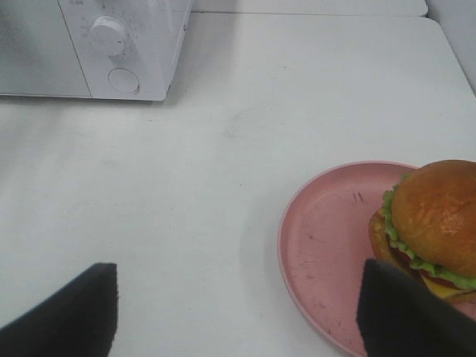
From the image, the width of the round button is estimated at 3.5cm.
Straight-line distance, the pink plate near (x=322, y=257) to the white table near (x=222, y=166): 15.4cm.
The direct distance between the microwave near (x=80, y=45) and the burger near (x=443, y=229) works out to 40.3cm.
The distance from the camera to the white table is 47.4cm.
